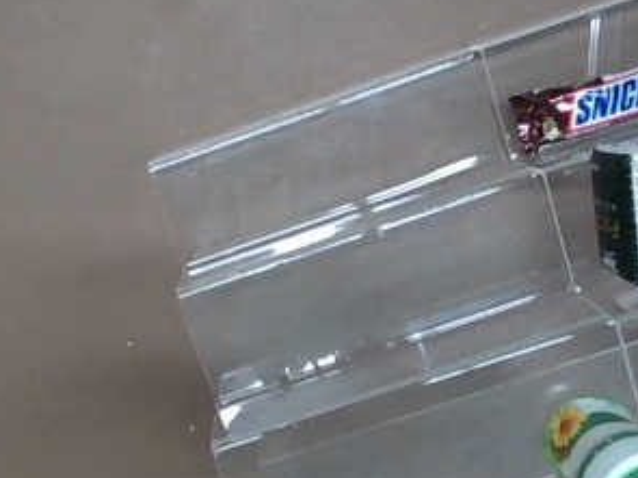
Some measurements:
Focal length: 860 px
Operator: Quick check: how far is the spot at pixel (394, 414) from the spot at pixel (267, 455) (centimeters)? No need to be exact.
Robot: 8 cm
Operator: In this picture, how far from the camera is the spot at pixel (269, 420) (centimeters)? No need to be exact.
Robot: 52 cm
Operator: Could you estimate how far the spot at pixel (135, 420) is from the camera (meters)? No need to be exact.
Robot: 0.60 m
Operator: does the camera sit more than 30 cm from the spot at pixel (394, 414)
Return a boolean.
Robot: True
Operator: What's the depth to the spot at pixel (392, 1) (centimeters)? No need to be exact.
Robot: 56 cm
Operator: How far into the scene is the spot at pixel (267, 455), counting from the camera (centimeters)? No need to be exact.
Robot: 54 cm
